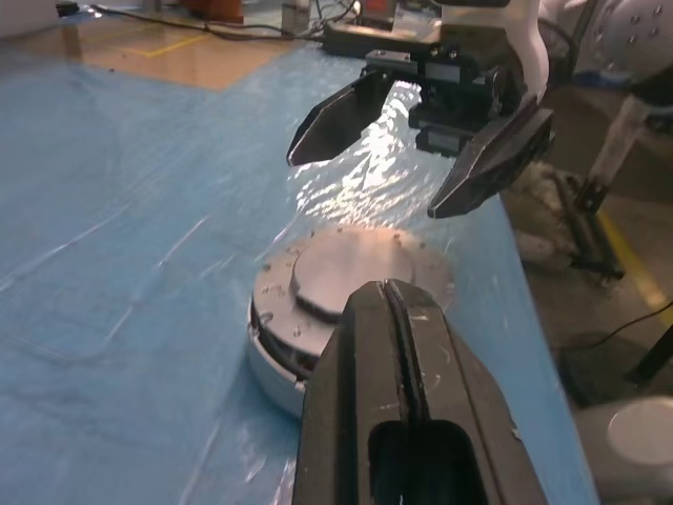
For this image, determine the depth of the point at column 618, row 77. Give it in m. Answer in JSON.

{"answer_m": 0.258}

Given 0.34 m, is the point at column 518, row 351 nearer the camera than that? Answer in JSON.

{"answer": true}

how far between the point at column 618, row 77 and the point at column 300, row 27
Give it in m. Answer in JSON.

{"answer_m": 0.770}

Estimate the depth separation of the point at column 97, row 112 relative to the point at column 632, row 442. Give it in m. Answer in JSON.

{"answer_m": 0.102}

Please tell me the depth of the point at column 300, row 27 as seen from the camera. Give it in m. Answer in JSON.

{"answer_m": 0.877}

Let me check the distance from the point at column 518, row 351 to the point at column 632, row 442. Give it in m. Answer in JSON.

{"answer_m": 0.196}

